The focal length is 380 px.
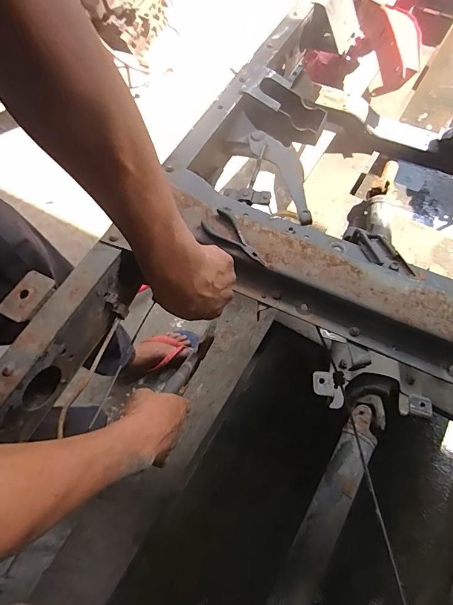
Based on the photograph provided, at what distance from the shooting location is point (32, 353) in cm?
51.8

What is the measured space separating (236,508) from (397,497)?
45.8 centimetres

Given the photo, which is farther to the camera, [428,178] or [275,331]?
[428,178]

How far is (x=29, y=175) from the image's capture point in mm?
1687

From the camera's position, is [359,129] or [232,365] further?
[359,129]

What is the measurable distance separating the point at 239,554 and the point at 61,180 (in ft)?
5.138

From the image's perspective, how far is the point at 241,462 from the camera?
1197mm

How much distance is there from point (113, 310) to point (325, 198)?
0.713 m

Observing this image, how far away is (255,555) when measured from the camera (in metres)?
1.073

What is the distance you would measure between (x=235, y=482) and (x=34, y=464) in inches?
37.70

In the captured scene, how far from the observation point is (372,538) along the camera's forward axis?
111.4 centimetres

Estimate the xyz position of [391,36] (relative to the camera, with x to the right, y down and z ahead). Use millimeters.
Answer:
(467, -751, 1022)

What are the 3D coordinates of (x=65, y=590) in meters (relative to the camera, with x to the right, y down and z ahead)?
(-0.281, 0.503, 0.721)

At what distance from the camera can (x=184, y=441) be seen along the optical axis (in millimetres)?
816

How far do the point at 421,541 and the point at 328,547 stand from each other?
51.1cm

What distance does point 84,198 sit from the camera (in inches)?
68.19

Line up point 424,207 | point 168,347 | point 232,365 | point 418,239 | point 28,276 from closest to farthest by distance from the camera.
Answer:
point 28,276 < point 232,365 < point 418,239 < point 168,347 < point 424,207

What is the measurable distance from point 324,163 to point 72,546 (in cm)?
107.2

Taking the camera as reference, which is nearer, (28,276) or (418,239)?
(28,276)

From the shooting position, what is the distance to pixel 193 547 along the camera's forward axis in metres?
1.090

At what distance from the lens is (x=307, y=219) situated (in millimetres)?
590

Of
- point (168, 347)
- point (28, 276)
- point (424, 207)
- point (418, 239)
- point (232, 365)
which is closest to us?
point (28, 276)

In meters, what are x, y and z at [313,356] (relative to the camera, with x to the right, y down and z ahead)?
(0.241, 0.145, 1.051)
